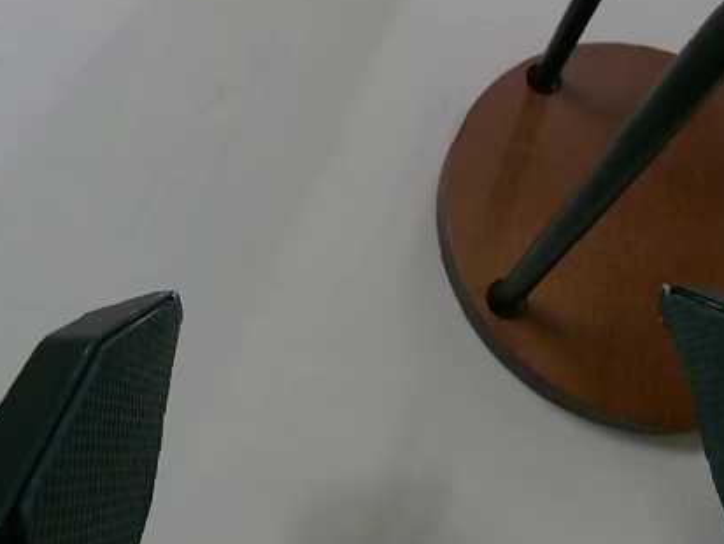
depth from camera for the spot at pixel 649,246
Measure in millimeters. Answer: 182 mm, roughly.
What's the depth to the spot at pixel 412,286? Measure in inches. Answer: 7.0 in from the camera.
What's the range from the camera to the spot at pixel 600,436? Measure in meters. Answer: Somewhere near 0.172 m.
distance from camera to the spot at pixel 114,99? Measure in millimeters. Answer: Roughly 185 mm from the viewpoint.
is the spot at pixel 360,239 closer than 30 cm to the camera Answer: yes
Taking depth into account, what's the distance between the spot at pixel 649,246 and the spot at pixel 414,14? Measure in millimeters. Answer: That's roughly 95 mm.
